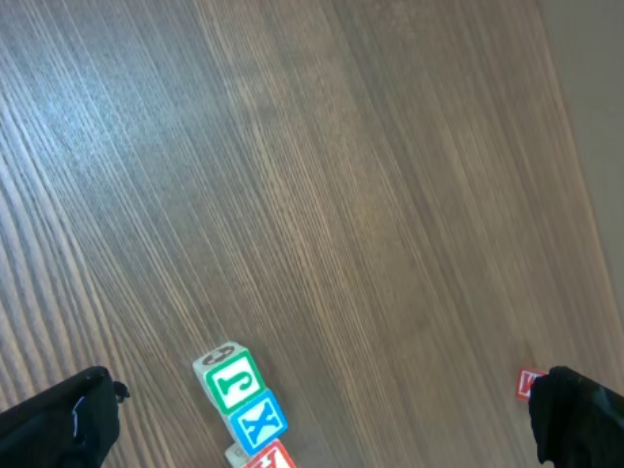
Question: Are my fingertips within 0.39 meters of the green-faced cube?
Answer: Yes.

